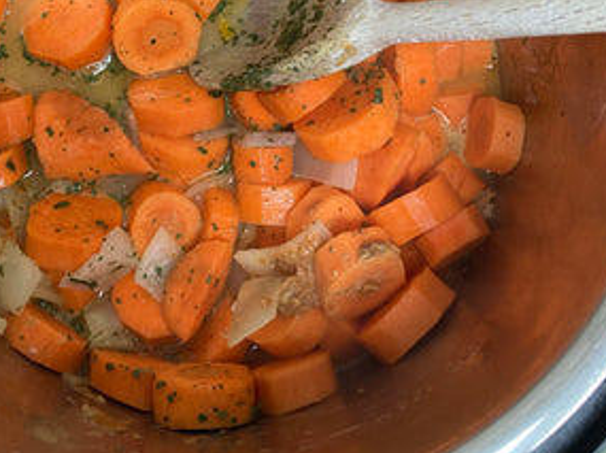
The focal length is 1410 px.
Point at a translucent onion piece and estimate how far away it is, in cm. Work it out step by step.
Pixel: (13, 279)
Edges: (9, 313), (20, 247)
Apparent size = √((20 - 9)² + (313 - 247)²) = 67 px
Actual size ≈ 2.1 cm
Depth = focal length · actual size / apparent size = 1410 · 2.1 / 67 = 44.2 cm
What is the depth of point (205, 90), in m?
0.47
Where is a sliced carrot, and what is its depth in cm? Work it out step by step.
Pixel: (81, 141)
Edges: (35, 113), (143, 173)
Apparent size = √((143 - 35)² + (173 - 113)²) = 124 px
Actual size ≈ 4.1 cm
Depth = focal length · actual size / apparent size = 1410 · 4.1 / 124 = 46.6 cm
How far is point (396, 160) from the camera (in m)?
0.46
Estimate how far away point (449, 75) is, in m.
0.48
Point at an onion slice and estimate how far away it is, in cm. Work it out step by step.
Pixel: (105, 262)
Edges: (62, 288), (130, 241)
Apparent size = √((130 - 62)² + (288 - 241)²) = 83 px
Actual size ≈ 2.7 cm
Depth = focal length · actual size / apparent size = 1410 · 2.7 / 83 = 45.9 cm
